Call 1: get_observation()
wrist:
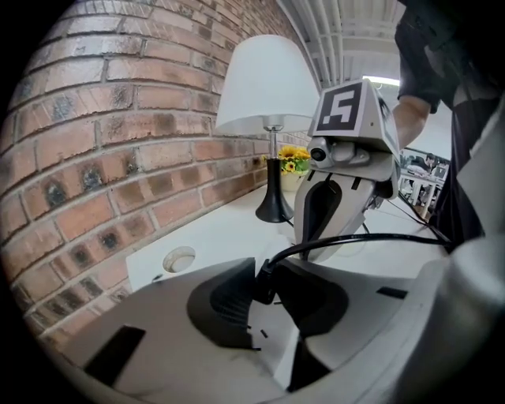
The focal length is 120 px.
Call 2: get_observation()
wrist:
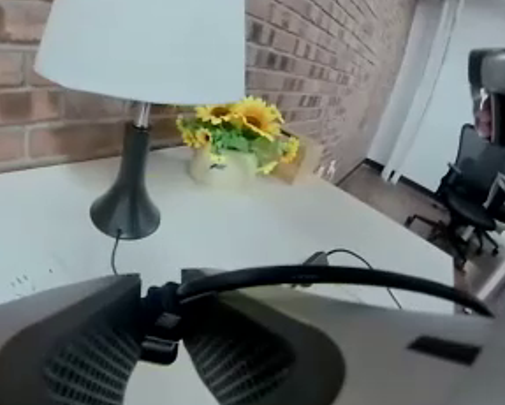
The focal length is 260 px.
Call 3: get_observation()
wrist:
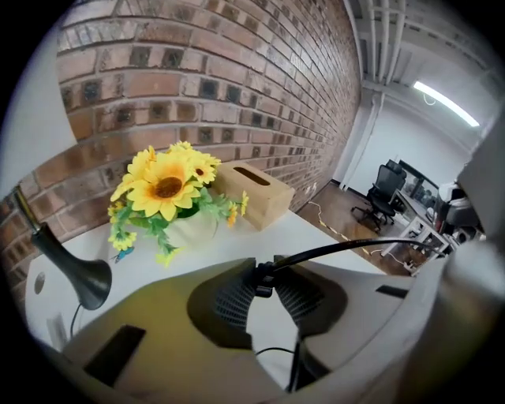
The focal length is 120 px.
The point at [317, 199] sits 202.2 cm from the camera.
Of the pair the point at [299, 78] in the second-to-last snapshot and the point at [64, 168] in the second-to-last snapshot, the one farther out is the point at [299, 78] in the second-to-last snapshot.
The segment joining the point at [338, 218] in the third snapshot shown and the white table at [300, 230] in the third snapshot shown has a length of 177.3 cm.
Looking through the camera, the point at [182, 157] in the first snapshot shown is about 22.6 cm away.
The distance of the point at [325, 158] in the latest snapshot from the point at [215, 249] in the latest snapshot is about 161.5 cm.
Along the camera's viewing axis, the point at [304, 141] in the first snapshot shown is 111.5 cm out.
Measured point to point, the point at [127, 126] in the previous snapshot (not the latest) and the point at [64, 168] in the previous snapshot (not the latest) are 18.8 cm apart.
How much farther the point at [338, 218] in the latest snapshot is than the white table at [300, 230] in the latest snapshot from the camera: 137.1 cm.
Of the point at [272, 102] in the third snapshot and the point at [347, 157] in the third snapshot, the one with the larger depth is the point at [347, 157] in the third snapshot.
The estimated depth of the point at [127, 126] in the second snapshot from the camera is 26.3 cm.
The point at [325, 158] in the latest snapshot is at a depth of 139.5 cm.
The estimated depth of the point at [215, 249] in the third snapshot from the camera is 20.7 cm.
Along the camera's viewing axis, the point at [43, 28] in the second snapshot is 21.7 cm out.
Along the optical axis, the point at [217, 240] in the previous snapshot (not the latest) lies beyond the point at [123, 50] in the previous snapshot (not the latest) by 23.4 cm.
